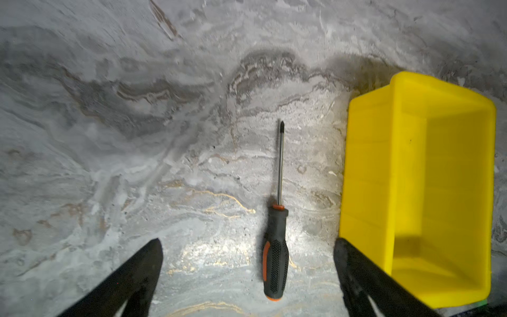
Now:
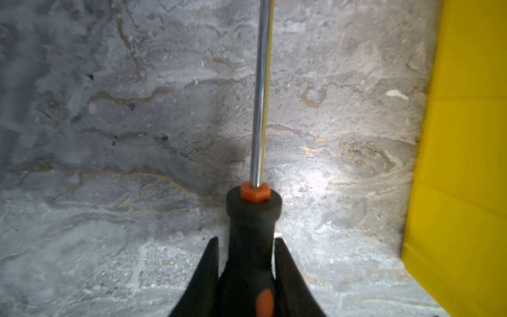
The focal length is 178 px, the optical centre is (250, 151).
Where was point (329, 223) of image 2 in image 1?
[305, 231]
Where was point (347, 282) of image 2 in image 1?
[313, 269]
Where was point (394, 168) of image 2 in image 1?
[332, 206]
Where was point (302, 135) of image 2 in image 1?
[296, 185]
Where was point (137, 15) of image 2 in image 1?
[239, 127]
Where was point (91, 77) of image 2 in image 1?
[214, 147]
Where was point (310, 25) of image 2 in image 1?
[301, 142]
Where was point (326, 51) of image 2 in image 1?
[307, 152]
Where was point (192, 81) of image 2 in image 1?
[255, 155]
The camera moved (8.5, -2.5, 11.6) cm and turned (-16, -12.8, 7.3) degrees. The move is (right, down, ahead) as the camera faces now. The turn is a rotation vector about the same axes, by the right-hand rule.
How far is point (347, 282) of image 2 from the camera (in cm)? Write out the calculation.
In image 1: (313, 269)
Lens distortion: small, but non-square pixels can throw off triangulation
Depth by eye ≈ 13.3 cm
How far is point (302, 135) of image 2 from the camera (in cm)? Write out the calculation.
In image 1: (296, 185)
Lens distortion: small
With the camera's turn undone = (296, 185) rotated by (16, 12.8, -7.3) degrees = (342, 126)
Shift in x = 342 - 302 = 40 px
Pixels from centre = 342 - 250 = 92 px
Depth = (focal length × move right - pixels from centre × move ahead) / shift = (178 × 8.5 - 92 × 11.6) / 40 = (1513 - 1067.2) / 40 = 445.8 / 40 = 11.1 cm
